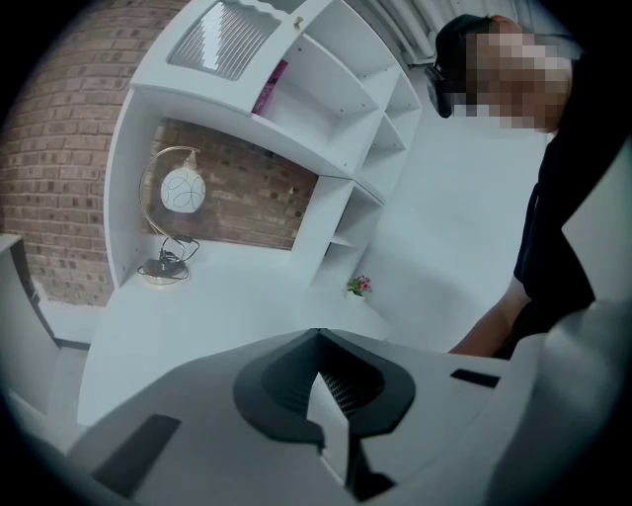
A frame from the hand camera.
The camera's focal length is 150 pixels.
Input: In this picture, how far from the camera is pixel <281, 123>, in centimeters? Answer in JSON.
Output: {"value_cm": 49.1}
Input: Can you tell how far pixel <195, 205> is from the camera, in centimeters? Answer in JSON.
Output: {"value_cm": 35.6}
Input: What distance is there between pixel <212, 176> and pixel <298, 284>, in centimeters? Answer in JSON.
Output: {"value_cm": 61.2}
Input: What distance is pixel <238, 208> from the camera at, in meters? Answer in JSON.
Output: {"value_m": 0.638}
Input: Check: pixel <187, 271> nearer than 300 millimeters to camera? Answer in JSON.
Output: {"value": false}
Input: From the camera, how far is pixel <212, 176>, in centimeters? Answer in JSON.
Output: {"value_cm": 51.1}
